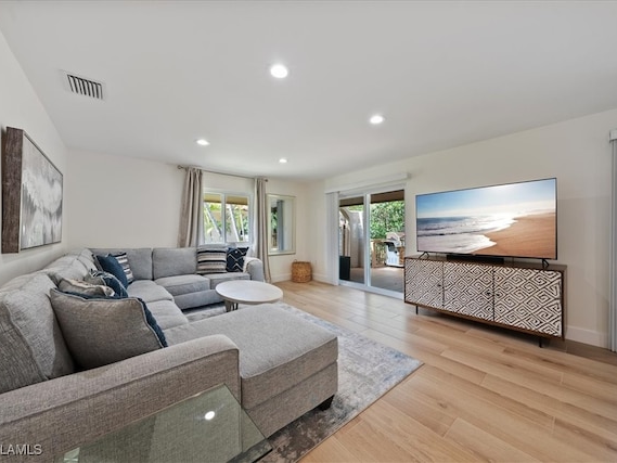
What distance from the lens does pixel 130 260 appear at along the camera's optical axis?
3.52 m

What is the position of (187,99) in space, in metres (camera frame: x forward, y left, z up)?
(2.11, 1.00, 1.10)

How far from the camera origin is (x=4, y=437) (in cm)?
67

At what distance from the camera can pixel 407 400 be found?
1.68 metres

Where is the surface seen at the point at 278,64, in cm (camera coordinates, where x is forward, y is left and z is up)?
(165, 19, 109)

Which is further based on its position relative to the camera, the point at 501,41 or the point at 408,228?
the point at 408,228

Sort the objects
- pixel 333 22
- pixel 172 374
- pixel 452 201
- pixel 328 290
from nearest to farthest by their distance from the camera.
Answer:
pixel 172 374, pixel 333 22, pixel 452 201, pixel 328 290

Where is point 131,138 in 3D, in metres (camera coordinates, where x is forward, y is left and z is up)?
(3.05, 2.10, 1.12)

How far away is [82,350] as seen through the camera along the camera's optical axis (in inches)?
41.4

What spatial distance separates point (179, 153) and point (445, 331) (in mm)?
4123

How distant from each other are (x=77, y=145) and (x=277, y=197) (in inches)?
128

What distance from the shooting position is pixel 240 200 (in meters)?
5.17

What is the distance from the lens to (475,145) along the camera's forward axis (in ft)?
10.2

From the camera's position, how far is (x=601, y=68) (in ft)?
5.48

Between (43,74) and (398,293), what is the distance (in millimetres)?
4546

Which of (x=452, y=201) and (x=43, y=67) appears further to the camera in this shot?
(x=452, y=201)

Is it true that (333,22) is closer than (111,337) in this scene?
No

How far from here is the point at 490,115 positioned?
2359 mm

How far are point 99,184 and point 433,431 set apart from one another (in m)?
4.70

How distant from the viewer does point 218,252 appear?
4074 mm

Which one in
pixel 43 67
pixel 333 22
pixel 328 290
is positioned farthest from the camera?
pixel 328 290

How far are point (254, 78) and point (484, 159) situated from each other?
9.37ft

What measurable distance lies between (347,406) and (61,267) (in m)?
2.18
